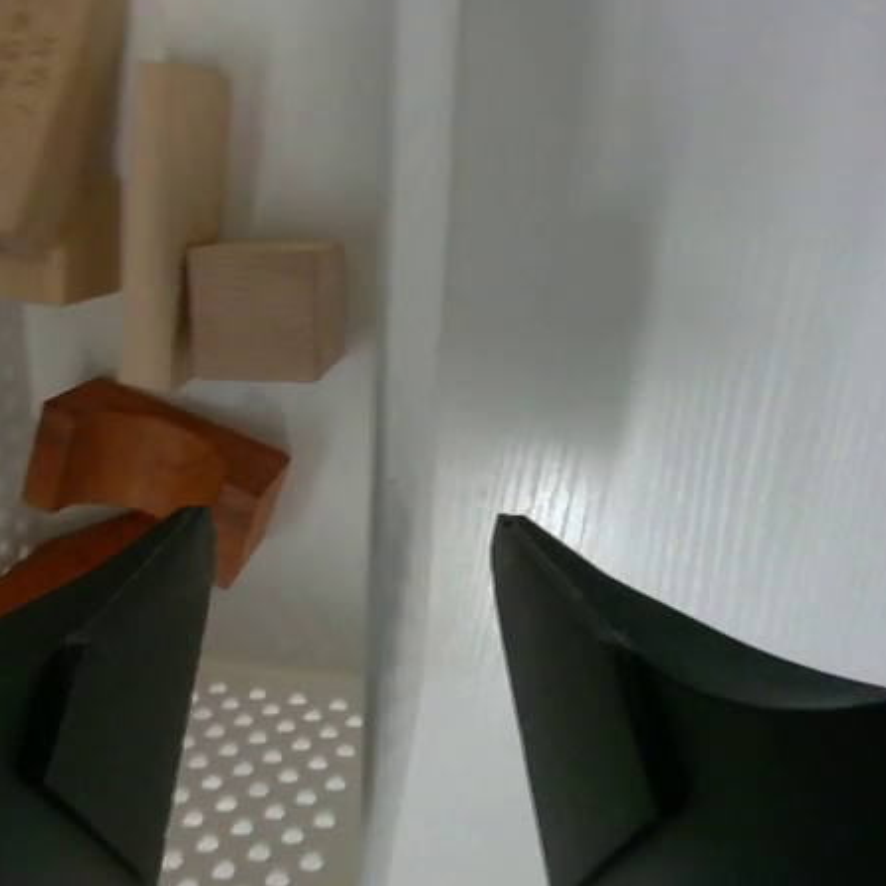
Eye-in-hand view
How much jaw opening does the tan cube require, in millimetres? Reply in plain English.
It measures about 38 mm.

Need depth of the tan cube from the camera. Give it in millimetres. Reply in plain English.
The camera is 169 mm from the tan cube.

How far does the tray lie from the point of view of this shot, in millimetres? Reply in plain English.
The tray sits about 189 mm away.

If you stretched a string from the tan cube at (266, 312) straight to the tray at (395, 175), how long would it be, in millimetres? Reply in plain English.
Best guess: 50 mm.

